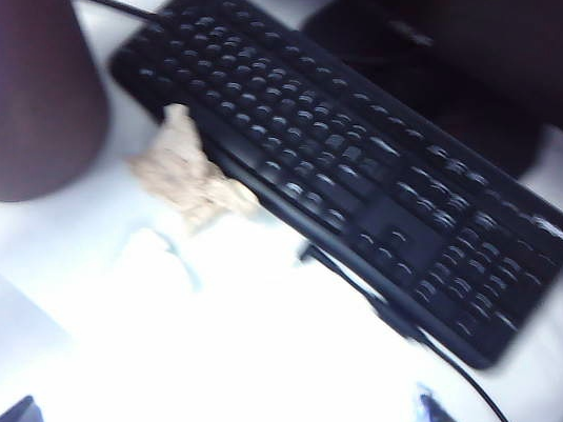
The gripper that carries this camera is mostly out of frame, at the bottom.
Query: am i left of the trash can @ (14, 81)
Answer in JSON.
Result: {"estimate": false}
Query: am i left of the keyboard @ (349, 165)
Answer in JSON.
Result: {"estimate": true}
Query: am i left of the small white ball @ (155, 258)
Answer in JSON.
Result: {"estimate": false}
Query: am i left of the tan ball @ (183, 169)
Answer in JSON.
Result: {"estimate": false}
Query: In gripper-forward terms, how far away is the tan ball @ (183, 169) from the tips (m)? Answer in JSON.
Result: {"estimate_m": 0.338}
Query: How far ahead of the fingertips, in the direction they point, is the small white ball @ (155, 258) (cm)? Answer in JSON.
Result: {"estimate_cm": 27.5}
